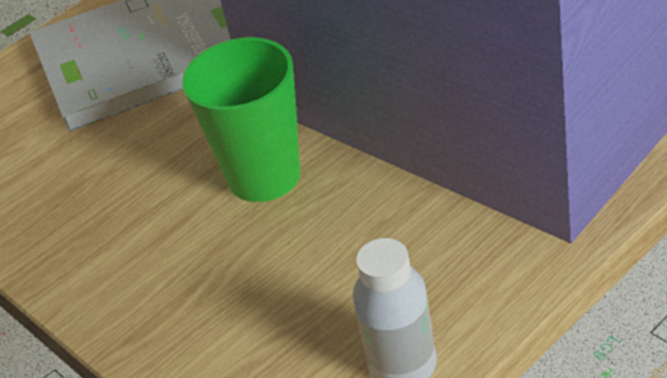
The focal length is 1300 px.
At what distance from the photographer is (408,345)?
2.559 feet

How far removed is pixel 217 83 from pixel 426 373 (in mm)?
270

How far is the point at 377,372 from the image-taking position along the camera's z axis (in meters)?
0.81

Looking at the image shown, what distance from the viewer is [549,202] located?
0.86 m

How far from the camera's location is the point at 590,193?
86.6 cm

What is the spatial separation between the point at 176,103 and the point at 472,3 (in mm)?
338

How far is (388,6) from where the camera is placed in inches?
33.06

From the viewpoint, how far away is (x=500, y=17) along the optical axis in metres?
0.78

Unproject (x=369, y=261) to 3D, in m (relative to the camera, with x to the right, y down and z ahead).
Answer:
(0.021, 0.042, 0.755)

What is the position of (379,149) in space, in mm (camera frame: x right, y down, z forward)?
(34, -29, 952)

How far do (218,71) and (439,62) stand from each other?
177 millimetres

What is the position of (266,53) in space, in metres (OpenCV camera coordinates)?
(-0.047, -0.096, 0.924)

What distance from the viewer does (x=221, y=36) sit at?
1.07 meters

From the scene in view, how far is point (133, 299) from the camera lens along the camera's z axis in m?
0.90

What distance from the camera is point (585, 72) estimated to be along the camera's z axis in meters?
0.79
